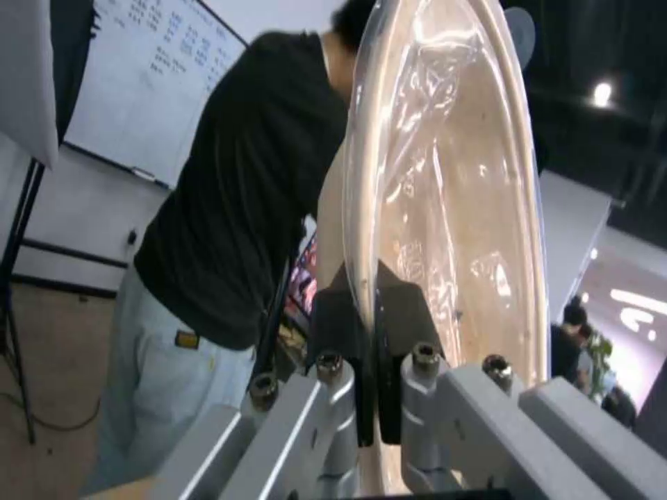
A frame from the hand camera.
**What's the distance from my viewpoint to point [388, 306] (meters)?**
Around 0.116 meters.

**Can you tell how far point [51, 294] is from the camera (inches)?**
It's about 79.0 inches away.

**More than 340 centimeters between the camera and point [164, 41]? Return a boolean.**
False

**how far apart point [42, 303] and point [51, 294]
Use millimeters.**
About 112 millimeters.

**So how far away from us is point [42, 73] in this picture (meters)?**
It's about 1.046 meters away.

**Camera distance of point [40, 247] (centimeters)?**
Estimated at 195.6 centimeters.

